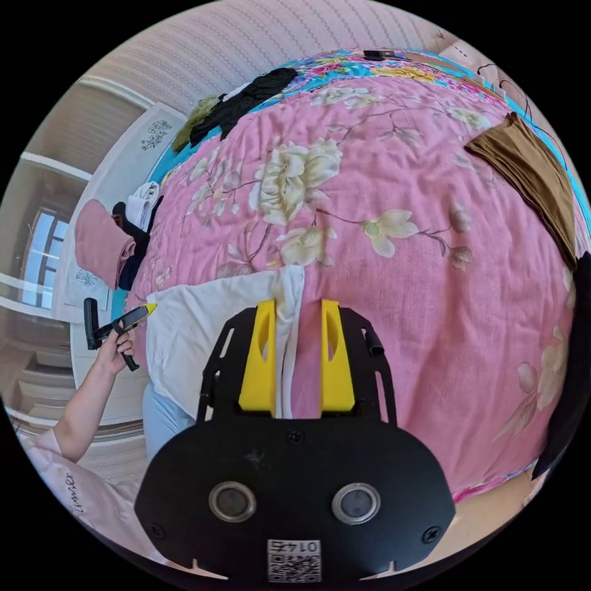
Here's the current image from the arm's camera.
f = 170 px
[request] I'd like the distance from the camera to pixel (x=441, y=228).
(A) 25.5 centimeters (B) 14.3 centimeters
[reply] B
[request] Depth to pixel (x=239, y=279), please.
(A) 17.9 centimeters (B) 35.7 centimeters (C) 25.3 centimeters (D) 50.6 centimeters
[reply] C
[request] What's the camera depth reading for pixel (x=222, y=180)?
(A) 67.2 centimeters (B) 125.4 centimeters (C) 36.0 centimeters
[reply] C
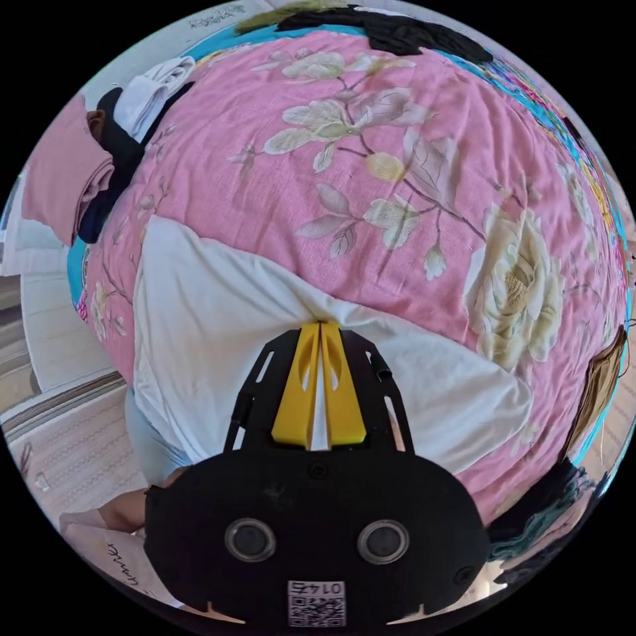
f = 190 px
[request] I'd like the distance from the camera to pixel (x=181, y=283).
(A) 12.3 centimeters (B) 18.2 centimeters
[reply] B
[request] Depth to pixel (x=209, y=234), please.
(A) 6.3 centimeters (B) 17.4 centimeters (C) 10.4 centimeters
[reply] B
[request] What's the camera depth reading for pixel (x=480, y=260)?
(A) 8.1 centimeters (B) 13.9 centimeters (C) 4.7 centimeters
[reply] B
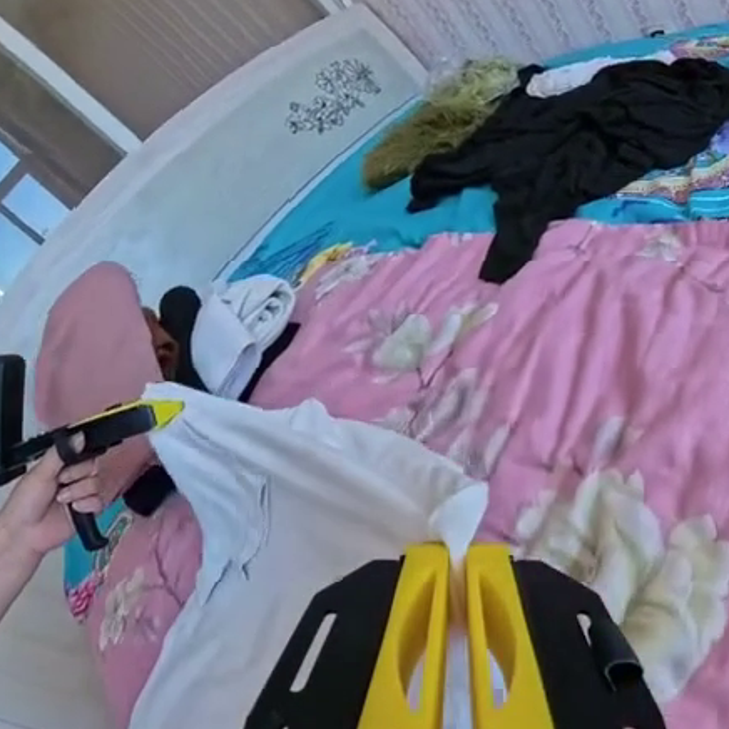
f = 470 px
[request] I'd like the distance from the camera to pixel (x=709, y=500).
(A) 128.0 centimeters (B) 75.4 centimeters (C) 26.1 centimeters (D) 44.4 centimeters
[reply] C
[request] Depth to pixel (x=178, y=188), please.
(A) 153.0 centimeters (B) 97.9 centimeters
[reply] A
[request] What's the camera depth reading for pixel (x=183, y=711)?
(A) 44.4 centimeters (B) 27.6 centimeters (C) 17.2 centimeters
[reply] A
